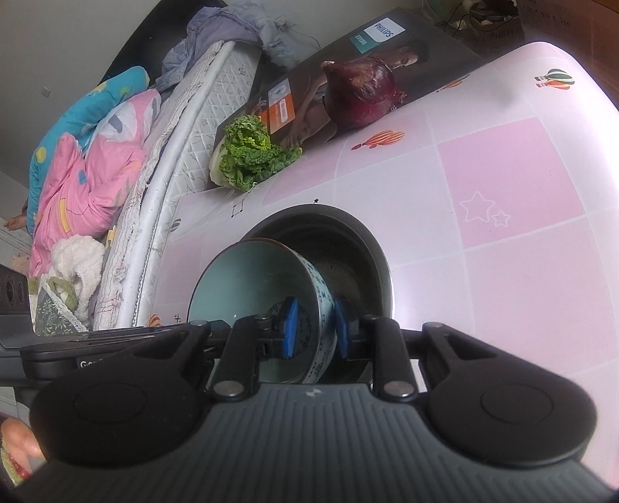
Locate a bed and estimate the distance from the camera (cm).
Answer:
[128, 163], 67.8 cm

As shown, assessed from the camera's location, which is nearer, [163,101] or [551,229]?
[551,229]

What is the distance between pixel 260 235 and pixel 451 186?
0.16 m

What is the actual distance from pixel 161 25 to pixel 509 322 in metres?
1.83

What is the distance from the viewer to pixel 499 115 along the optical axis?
20.1 centimetres

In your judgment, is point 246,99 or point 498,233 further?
point 246,99

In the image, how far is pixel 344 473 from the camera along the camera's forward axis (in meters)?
0.03

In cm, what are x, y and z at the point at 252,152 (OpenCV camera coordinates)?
(-8.9, -12.1, 40.1)

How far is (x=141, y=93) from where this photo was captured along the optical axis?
0.89m

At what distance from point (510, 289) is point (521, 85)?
20.3cm

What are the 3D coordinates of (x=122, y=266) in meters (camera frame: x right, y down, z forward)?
(-0.384, 0.061, 0.488)

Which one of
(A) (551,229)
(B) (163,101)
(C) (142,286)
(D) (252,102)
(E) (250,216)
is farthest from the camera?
(B) (163,101)

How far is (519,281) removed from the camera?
0.494ft

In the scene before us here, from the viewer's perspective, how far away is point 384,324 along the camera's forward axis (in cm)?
9.3

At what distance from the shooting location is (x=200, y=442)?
38mm

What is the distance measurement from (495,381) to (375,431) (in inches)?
1.26

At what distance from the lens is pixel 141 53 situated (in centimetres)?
122.6

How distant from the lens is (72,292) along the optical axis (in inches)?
19.63
